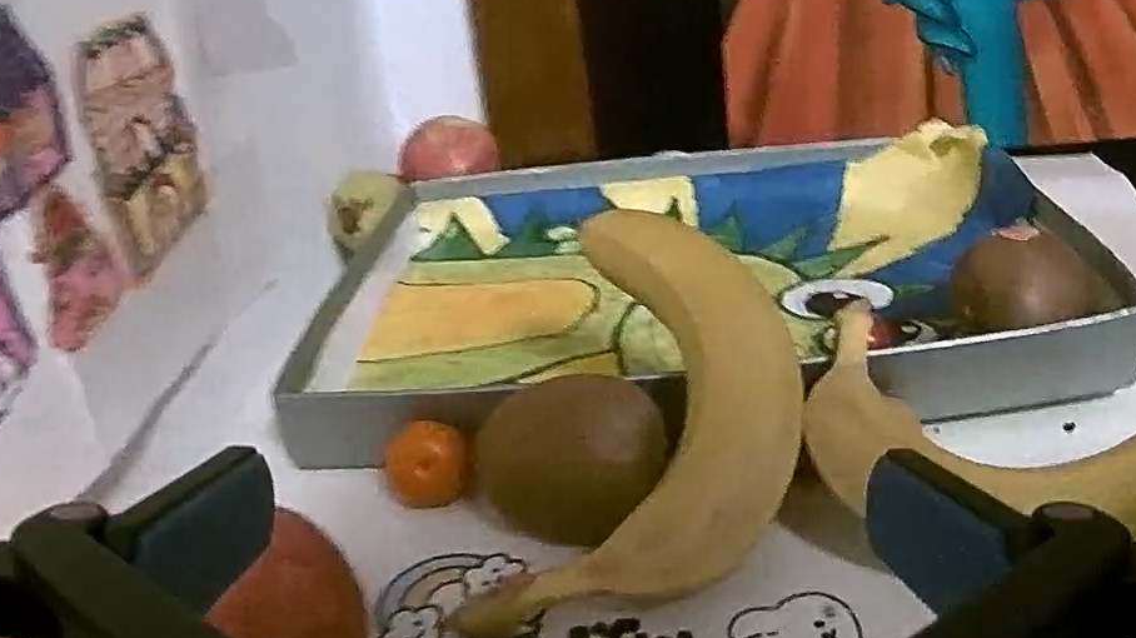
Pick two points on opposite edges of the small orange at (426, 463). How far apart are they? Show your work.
True span ≈ 3.2 cm
Endpoints: (426, 420), (426, 508)
Span in pixels = 508 − 420 = 88 px
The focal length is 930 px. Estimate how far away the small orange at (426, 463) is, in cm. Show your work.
Depth = focal length × true span / span in pixels = 930 × 3.2 / 88 = 33.8 cm
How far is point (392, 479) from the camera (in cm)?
32.3
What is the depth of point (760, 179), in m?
0.547
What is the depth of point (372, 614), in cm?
27.4
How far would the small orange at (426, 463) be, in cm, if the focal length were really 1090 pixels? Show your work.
Depth = focal length × true span / span in pixels = 1090 × 3.2 / 88 = 39.6 cm
